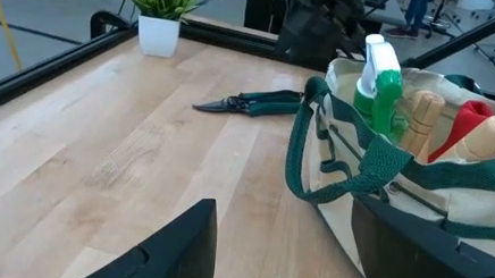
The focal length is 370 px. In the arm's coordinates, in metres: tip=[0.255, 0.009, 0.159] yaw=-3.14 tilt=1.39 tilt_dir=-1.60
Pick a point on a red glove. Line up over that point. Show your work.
Red glove: at (467, 118)
Spot straight below the gripper: below the image
Gap right in the image ≈ 0.171 m
Gap up in the image ≈ 0.178 m
Image right, in the arm's axes = (cos(yaw), sin(yaw)) = (cos(-3.14), sin(-3.14)) = (-1.000, -0.002)
Image up, in the arm's axes = (-sin(yaw), cos(yaw)) = (0.002, -1.000)
Move = gap right × image right + gap up × image up = 0.171 × (-1.000, -0.002) + 0.178 × (0.002, -1.000) = (-0.171, -0.178) m
Goal = tip + move = (0.255, 0.009) + (-0.171, -0.178) = (0.084, -0.169) m
Distance to move = √((-0.171)² + (-0.178)²) = 0.247 m
Lined up to begin with (within 0.02 m)? 0.247 ≥ 0.02, so no
